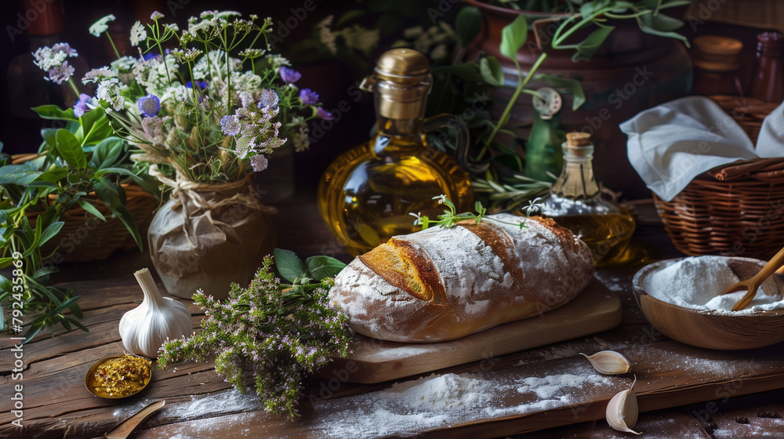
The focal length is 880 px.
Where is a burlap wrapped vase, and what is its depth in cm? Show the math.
Location: (208, 235)
Endpoints: (154, 263), (270, 207)
Size in the image = √((270 - 154)² + (263 - 207)²) = 129 px
Actual size ≈ 12.2 cm
Depth = focal length × actual size / size in the image = 880 × 12.2 / 129 = 83.2 cm
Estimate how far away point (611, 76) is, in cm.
100.1
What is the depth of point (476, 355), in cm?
77.2
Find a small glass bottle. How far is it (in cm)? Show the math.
Location: (393, 161)
Endpoints: (362, 252), (428, 61)
Size in the image = √((428 - 362)² + (252 - 61)²) = 202 px
Actual size ≈ 20.7 cm
Depth = focal length × actual size / size in the image = 880 × 20.7 / 202 = 90.2 cm
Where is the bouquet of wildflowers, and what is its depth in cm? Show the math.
Location: (205, 96)
Endpoints: (87, 74), (329, 117)
Size in the image = √((329 - 87)² + (117 - 74)²) = 246 px
Actual size ≈ 22.8 cm
Depth = focal length × actual size / size in the image = 880 × 22.8 / 246 = 81.6 cm
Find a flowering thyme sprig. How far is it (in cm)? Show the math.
Location: (269, 335)
Endpoints: (157, 360), (346, 316)
Size in the image = √((346 - 157)² + (360 - 316)²) = 194 px
Actual size ≈ 16.0 cm
Depth = focal length × actual size / size in the image = 880 × 16.0 / 194 = 72.6 cm
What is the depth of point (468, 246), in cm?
78.6
